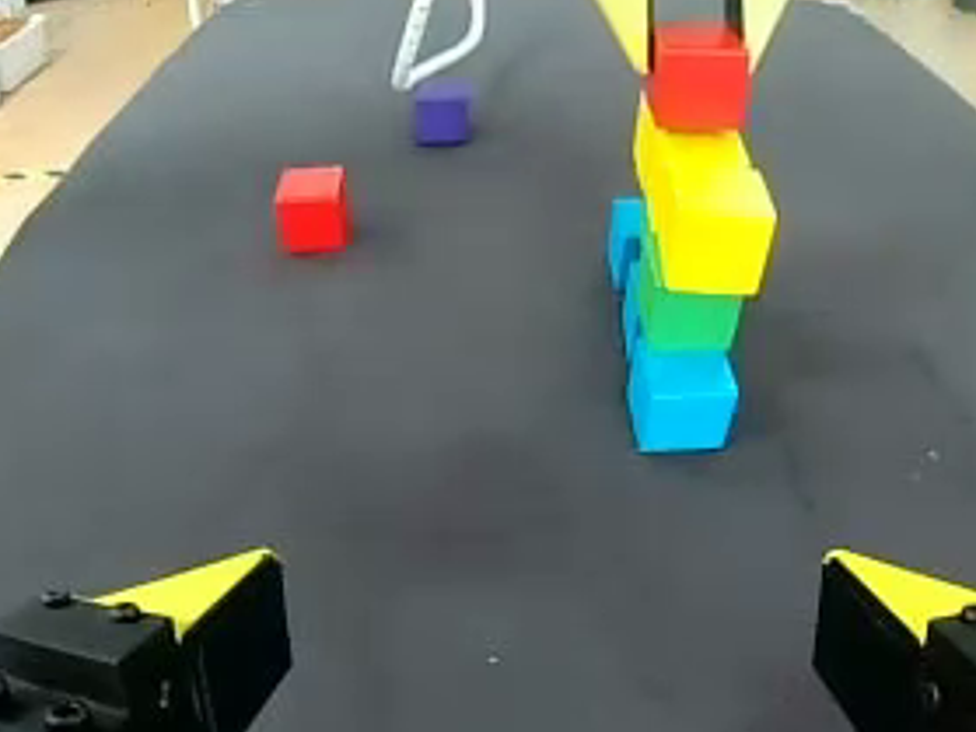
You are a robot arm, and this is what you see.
### Distance, the red cube at (701, 64) to the green cube at (676, 320)?
8.5 cm

### In the real world, how wide is the red cube at (701, 64)?
3.3 cm

### What's the z-distance of the blue cube at (676, 390) from the camera?
24.1 cm

